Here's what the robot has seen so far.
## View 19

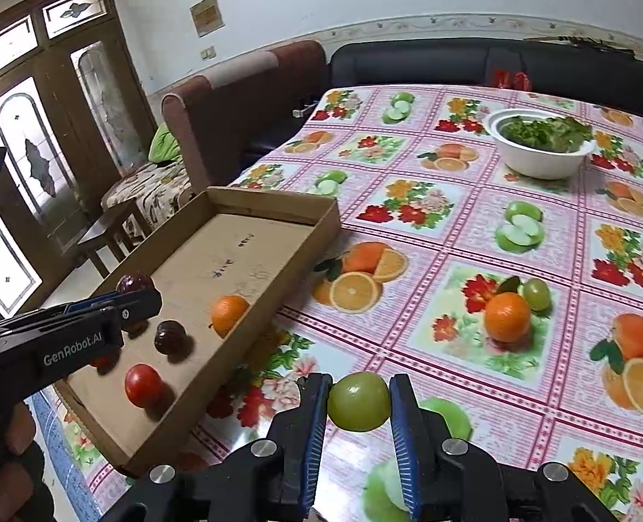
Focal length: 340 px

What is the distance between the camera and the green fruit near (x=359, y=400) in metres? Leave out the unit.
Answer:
0.10
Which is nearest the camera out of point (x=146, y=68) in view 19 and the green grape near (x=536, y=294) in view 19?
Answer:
green grape near (x=536, y=294) in view 19
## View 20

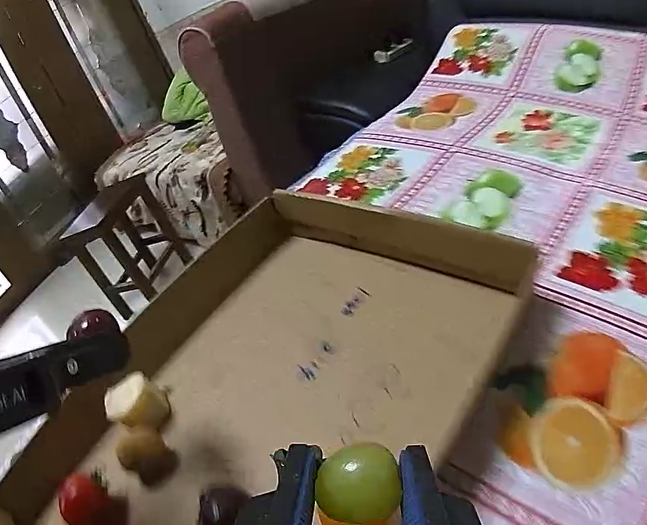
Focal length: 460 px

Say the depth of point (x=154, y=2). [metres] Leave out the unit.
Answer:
2.76
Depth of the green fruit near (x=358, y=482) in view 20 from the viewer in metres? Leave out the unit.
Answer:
0.10
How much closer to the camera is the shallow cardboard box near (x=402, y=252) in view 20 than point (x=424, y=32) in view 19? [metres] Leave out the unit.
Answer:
1.10
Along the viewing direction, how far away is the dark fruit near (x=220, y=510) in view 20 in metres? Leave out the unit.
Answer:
0.17
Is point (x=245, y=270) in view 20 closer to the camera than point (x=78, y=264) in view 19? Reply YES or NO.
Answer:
YES.
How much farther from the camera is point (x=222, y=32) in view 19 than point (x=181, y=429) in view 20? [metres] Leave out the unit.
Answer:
1.77
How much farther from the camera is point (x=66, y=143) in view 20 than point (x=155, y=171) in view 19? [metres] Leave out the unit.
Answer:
0.44
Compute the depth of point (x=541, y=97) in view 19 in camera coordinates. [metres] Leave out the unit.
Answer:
0.44
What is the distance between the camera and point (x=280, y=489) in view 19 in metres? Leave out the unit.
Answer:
0.07
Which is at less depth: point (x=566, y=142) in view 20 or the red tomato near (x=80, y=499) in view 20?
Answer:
red tomato near (x=80, y=499) in view 20
